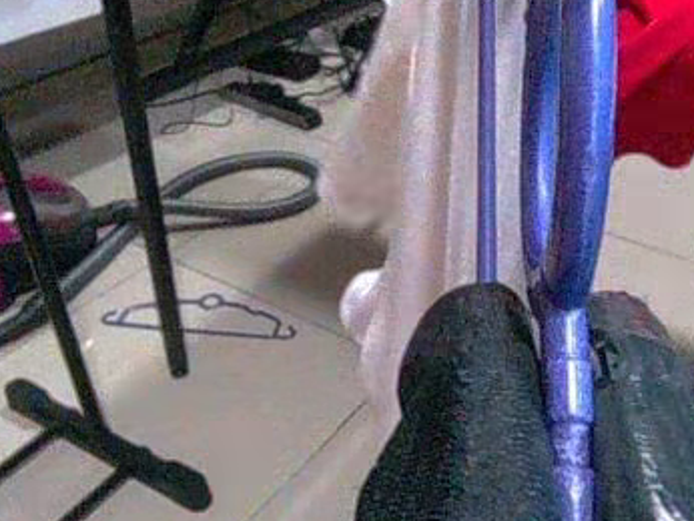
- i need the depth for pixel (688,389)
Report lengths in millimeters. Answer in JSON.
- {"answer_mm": 68}
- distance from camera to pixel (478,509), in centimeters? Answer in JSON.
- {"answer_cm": 5.8}
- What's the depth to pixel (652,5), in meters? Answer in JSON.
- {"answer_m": 0.568}
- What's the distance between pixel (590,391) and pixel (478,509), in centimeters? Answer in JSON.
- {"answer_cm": 1.8}
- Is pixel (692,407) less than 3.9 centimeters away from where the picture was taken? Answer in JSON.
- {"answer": false}
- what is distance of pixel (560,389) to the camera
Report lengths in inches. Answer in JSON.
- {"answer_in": 2.7}
